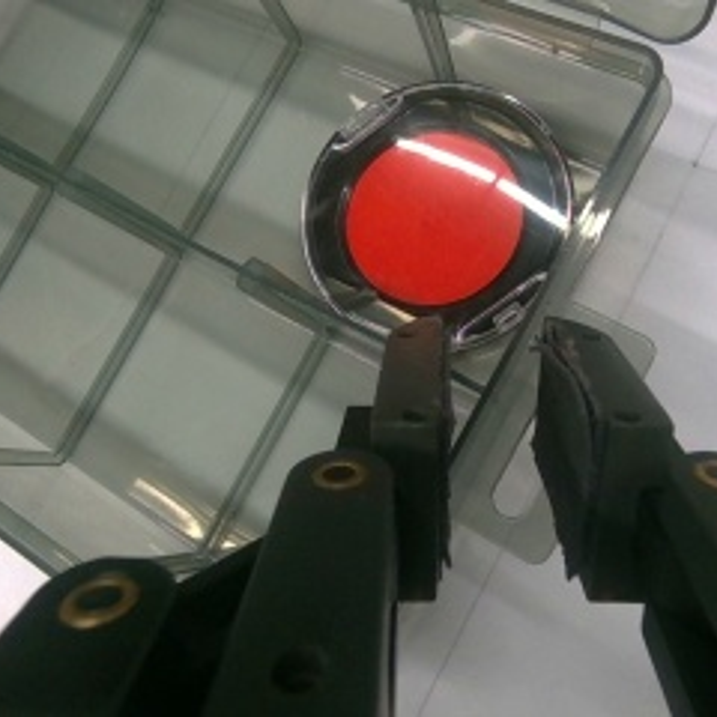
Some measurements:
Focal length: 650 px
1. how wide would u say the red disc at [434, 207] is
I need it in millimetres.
39 millimetres.
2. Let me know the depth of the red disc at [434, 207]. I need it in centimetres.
14 centimetres.
